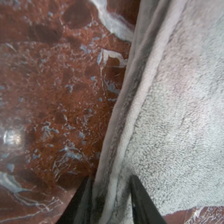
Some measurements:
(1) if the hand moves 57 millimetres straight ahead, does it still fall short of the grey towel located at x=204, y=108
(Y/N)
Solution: N.
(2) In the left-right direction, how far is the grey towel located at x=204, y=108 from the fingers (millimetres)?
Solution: 73 to the right
